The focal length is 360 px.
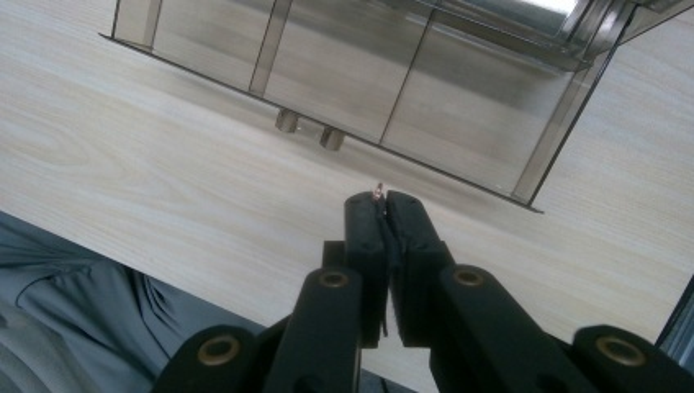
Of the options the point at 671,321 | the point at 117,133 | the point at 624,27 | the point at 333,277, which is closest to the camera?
the point at 333,277

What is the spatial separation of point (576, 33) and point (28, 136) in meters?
0.359

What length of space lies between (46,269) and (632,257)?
439mm

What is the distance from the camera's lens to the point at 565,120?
0.166m

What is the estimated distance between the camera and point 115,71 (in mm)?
237

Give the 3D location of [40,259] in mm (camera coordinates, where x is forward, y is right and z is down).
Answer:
(340, -295, 61)

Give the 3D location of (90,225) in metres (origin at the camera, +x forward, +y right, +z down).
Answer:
(0.251, -0.182, 0.021)

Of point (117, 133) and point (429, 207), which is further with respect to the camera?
point (117, 133)

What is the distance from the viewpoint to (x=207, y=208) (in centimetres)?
23.8

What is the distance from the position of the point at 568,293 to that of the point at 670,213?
7.0cm

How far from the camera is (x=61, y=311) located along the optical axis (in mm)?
290

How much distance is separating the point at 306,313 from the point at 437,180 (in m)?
0.169

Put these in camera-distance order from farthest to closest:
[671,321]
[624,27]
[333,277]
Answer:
[671,321] > [624,27] > [333,277]

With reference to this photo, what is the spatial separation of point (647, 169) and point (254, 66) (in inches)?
9.32

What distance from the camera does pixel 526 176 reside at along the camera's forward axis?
0.681 feet

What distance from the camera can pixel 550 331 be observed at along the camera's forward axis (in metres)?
0.217

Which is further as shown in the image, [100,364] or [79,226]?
[100,364]

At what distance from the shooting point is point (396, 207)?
0.101 metres

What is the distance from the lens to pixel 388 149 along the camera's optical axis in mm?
210

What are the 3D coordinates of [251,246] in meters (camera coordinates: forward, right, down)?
(0.237, -0.063, 0.033)

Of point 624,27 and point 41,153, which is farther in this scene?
point 41,153

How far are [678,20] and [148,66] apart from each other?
12.12 inches

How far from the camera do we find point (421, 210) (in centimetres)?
9.7
